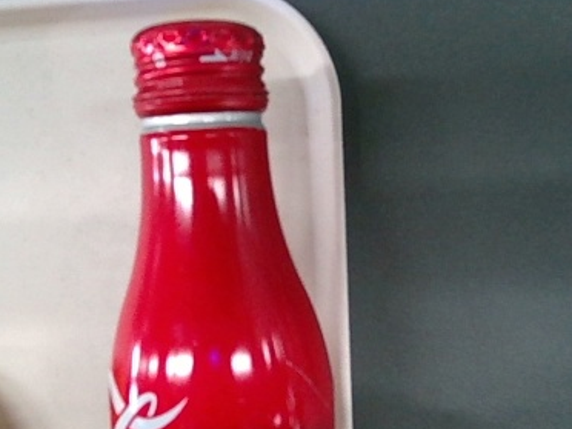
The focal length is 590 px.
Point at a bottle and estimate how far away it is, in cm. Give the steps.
Position in the image: (222, 388)
Edges: (117, 331), (316, 325)
Apparent size = √((316 - 117)² + (331 - 325)²) = 199 px
Actual size ≈ 4.2 cm
Depth = focal length × actual size / apparent size = 590 × 4.2 / 199 = 12.5 cm
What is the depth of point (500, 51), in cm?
17.2
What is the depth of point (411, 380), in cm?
18.8
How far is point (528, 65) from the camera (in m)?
0.172
